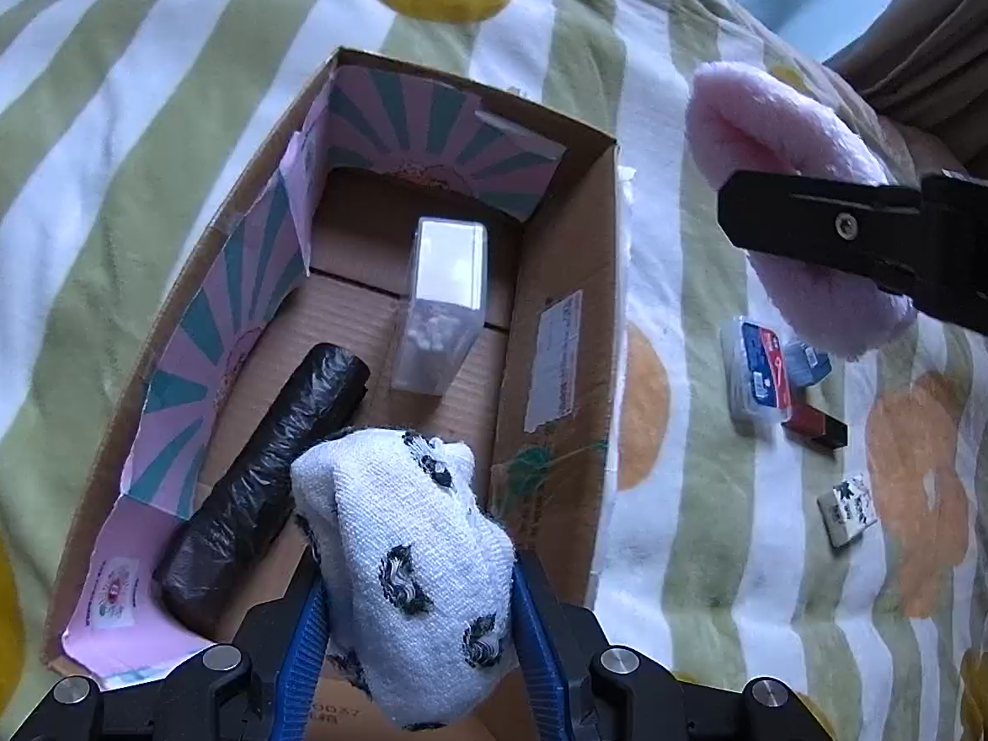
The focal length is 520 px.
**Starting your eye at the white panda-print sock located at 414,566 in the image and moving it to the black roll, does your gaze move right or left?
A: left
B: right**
A: left

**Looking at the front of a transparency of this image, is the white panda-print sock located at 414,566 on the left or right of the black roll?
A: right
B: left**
A: right

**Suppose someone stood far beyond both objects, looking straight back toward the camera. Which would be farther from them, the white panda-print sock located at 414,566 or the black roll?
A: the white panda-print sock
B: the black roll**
A: the white panda-print sock

